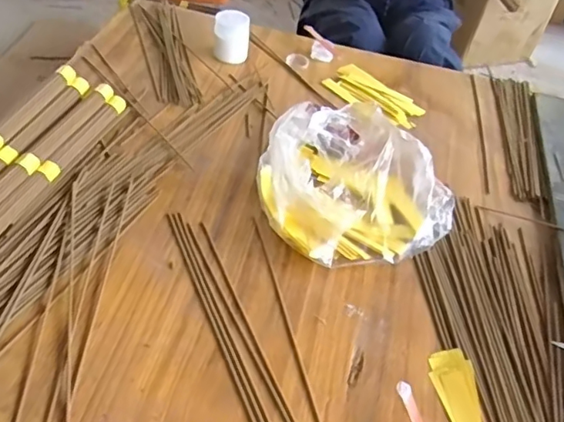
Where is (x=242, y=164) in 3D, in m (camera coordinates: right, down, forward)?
(-0.051, -0.060, 0.711)

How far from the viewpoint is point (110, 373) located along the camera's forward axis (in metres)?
0.49

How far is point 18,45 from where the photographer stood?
1.60 metres

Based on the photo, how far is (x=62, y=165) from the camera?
647mm

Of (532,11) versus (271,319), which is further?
(532,11)

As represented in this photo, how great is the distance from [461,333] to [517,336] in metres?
0.06

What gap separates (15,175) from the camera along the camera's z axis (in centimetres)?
60.4

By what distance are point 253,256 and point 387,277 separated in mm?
150

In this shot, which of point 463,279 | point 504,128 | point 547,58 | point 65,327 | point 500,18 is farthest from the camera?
point 547,58

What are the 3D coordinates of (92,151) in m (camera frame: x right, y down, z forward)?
(-0.235, -0.074, 0.681)

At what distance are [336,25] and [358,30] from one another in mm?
60

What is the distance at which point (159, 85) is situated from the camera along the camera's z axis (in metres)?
0.82

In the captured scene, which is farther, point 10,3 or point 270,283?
point 10,3

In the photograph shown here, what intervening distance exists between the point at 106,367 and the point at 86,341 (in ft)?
0.11

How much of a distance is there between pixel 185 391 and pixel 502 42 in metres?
1.70

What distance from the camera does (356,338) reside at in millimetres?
549

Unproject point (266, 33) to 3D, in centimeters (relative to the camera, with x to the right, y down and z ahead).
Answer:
(-2.6, -30.9, 95.8)

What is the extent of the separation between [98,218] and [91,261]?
0.06 m

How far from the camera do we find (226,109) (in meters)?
0.79

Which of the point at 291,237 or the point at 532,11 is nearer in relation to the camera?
the point at 291,237

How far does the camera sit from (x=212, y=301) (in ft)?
1.83

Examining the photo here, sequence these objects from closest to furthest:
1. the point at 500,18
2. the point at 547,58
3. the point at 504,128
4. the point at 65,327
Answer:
the point at 65,327
the point at 504,128
the point at 500,18
the point at 547,58

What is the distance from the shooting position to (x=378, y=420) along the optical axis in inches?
19.31
